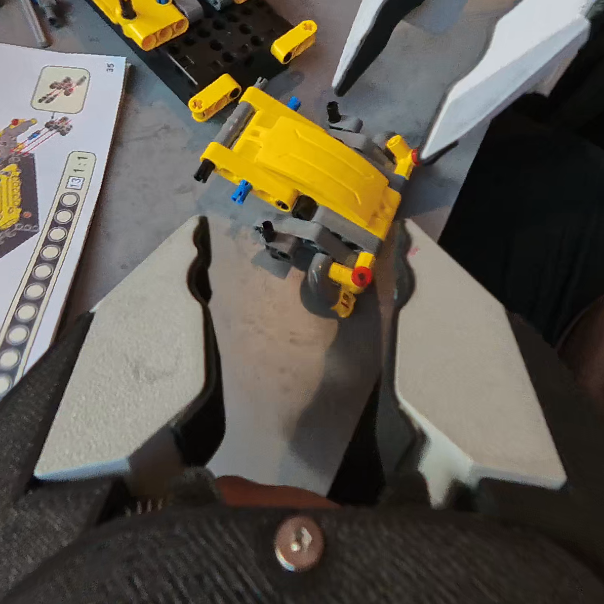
What's the camera's distance to point 519,267? Measure in meters.
Answer: Somewhere near 0.320 metres.
Can you tell how far point 560,236 is from the camera? Measure in meters.
Answer: Its depth is about 0.319 metres.
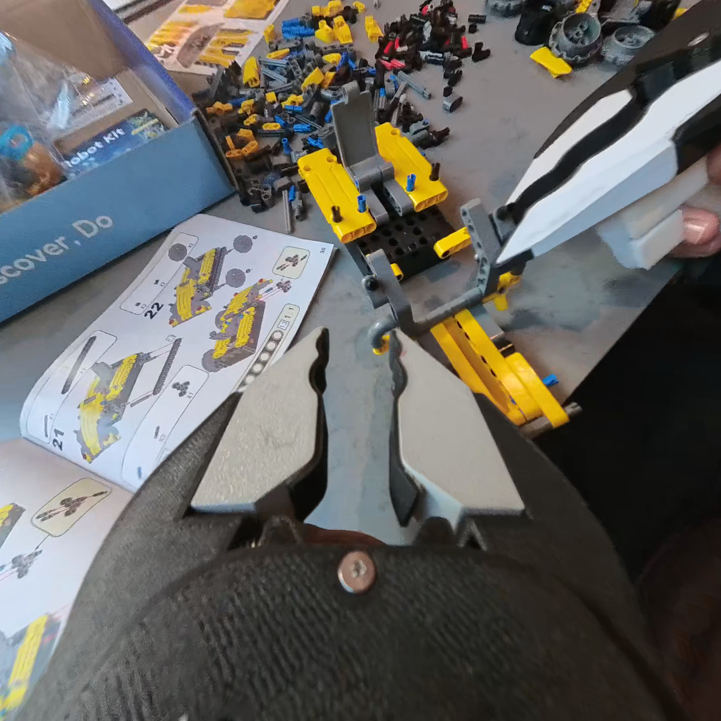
What's the camera's distance to point 562,27? Measure in meters.
Answer: Somewhere near 0.245 metres.
Can you tell how far point 386,185 is from the camera? Measure in meters.
Answer: Its depth is about 0.185 metres.
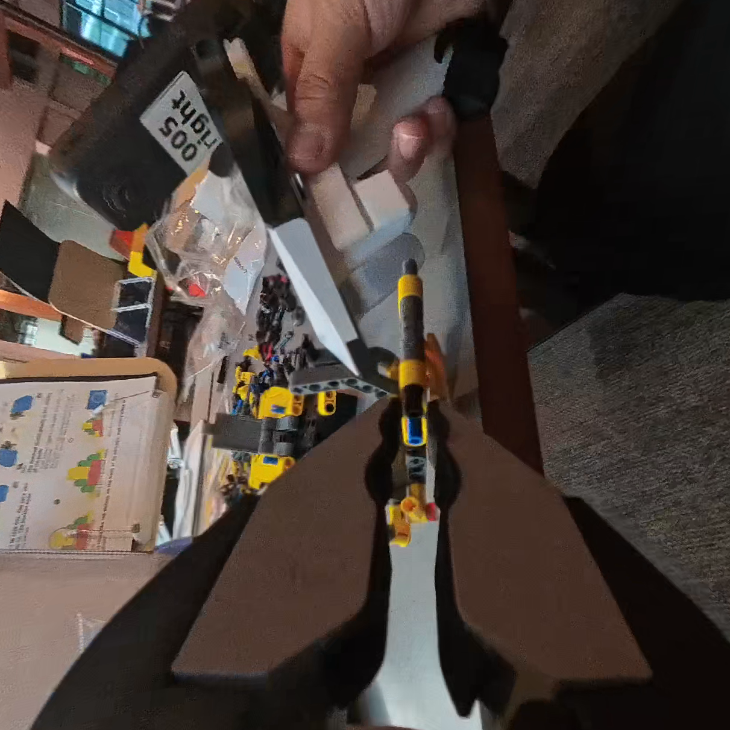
What's the camera's distance to point 474,415? Measure in meters.
Answer: Somewhere near 0.193 metres.
Can you tell how far point 652,36 is from the camera? Measure in meters.
Answer: Its depth is about 0.306 metres.
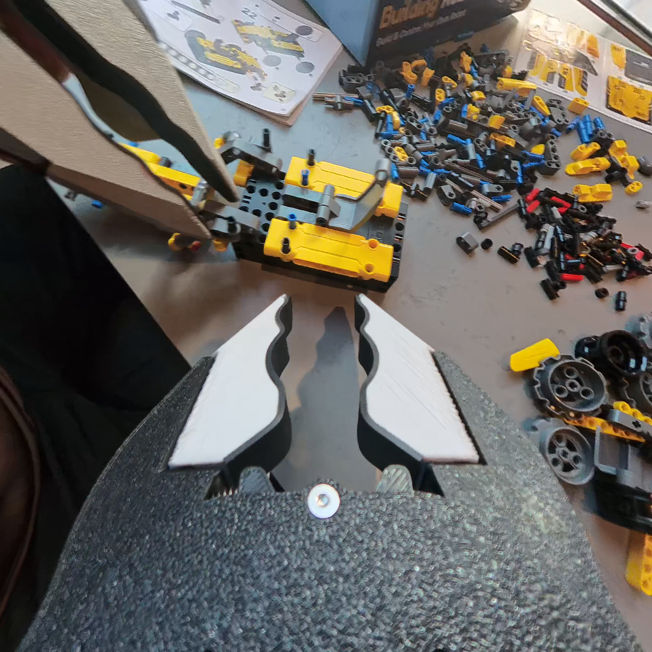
What's the camera's distance to point 623,642? Measure in meters.
Answer: Somewhere near 0.040 metres.
Can you tell how far point 456,468 is from the camera? Measure in meters.
Answer: Its depth is about 0.062 metres.
